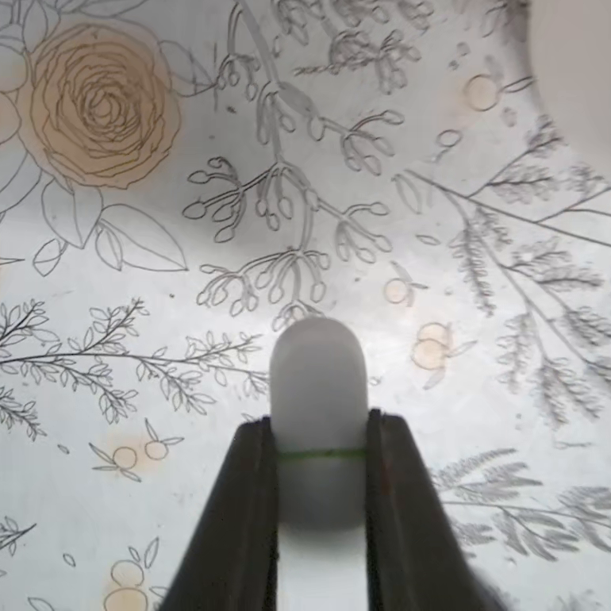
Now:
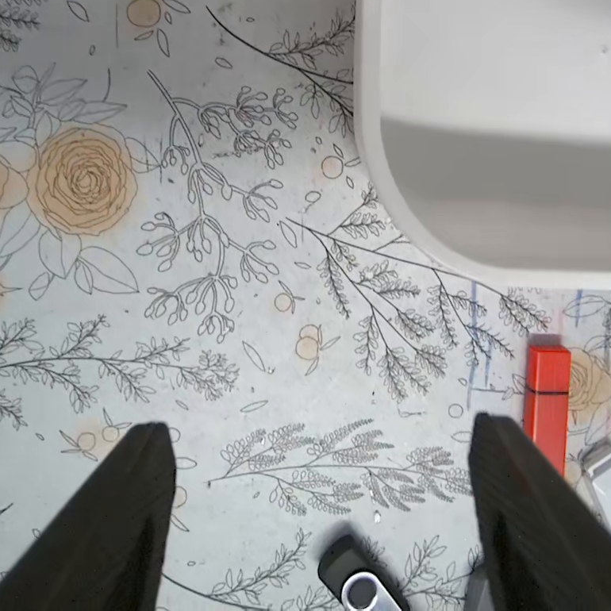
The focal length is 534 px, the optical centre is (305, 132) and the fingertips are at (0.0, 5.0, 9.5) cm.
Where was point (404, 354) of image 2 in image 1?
[569, 367]
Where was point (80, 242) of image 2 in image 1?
[101, 197]
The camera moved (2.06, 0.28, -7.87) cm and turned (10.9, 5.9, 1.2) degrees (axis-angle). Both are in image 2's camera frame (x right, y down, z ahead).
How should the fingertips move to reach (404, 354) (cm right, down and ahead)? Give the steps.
Match in image 1: (569, 367)
Lens distortion: small
Corrected for the turn = (569, 367) rotated by (-10.9, -5.9, -1.2) degrees = (534, 480)
Parallax in x = 534 - 404 = 130 px
Pixels from centre = 534 - 305 = 229 px
Depth = (focal length × move right - pixels from centre × move ahead) / parallax = (534 × 2.06 - 229 × (-7.87)) / 130 = (1100.04 - (-1802.23)) / 130 = 2902.27 / 130 = 22.3 cm
Right of the camera ≈ 4.1 cm
Down from the camera ≈ 8.7 cm
Offset = (right, down, depth) - fingertips = (4.1, 8.7, 22.3) - (0.0, 5.0, 9.5) = (4.1, 3.7, 12.8) cm
Between the fingers? no
